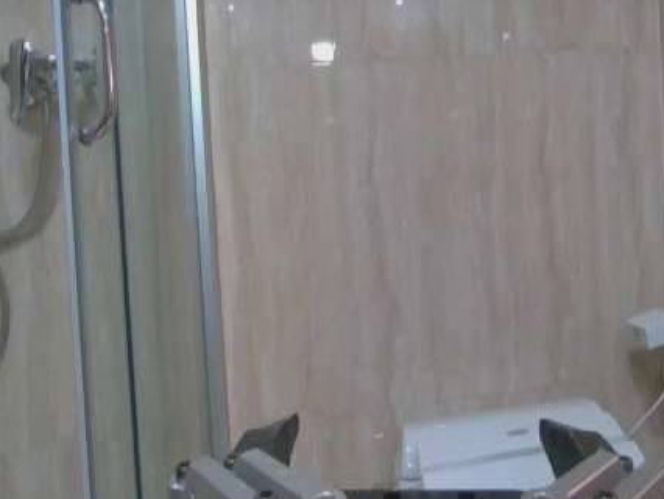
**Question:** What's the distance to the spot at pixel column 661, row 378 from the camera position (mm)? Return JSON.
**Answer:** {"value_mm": 1059}

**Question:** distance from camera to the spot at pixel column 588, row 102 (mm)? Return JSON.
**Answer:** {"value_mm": 1092}

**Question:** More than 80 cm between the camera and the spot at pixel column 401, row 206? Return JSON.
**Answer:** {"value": true}

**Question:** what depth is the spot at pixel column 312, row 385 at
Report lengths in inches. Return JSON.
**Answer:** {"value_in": 43.7}

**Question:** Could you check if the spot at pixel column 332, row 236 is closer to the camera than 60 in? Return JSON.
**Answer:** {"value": true}

